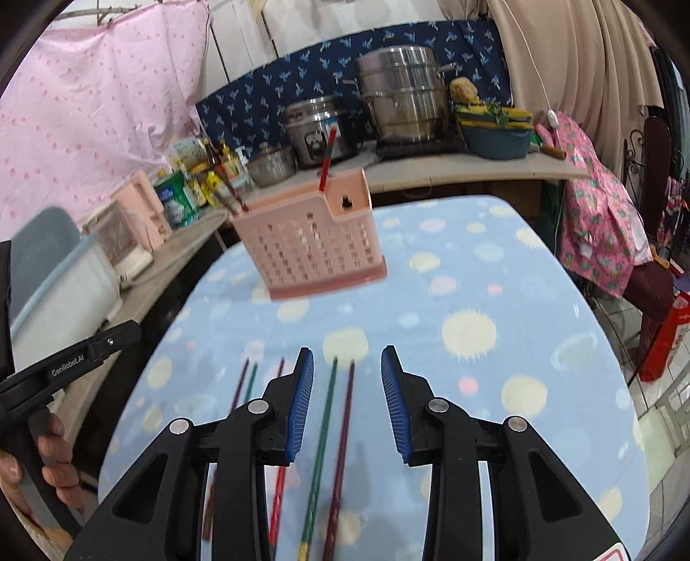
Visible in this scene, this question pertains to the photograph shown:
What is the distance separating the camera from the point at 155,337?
587mm

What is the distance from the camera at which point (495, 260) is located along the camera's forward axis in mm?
341

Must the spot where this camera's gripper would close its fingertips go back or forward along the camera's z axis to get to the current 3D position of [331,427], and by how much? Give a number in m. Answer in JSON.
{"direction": "forward", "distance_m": 0.102}

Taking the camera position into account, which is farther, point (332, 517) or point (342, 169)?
point (342, 169)

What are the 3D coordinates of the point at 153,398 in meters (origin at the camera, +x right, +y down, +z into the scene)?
(-0.298, 0.168, 0.307)

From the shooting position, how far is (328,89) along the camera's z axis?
2.973 ft

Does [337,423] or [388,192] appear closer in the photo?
[337,423]

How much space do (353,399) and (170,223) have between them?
944 millimetres

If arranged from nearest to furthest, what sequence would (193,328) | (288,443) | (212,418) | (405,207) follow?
(288,443) → (212,418) → (193,328) → (405,207)

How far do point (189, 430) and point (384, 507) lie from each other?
0.183 m

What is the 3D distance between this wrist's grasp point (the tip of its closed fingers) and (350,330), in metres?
0.192

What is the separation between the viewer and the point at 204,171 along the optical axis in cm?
94.0

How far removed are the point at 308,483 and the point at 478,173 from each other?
68.4 cm

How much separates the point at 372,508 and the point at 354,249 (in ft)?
0.984

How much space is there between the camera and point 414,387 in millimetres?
87

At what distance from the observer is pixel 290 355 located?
0.315 meters

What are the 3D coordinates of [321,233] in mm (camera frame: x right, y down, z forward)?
(-32, -72, 336)

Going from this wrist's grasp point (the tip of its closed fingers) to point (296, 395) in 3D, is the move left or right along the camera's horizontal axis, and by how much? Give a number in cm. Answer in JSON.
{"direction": "left", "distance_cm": 1.9}

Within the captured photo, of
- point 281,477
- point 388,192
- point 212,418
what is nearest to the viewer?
point 281,477

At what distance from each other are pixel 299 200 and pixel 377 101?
23.51 inches

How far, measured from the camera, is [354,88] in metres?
0.894

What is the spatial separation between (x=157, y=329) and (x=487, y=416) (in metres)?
0.747

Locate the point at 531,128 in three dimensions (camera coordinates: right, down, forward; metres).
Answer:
(0.524, -0.458, 0.516)

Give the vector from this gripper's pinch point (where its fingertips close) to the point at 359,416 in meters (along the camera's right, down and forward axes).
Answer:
(0.011, 0.083, 0.104)

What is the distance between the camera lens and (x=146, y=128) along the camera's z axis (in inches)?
28.61

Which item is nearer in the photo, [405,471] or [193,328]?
[405,471]

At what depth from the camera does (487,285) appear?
31.1 centimetres
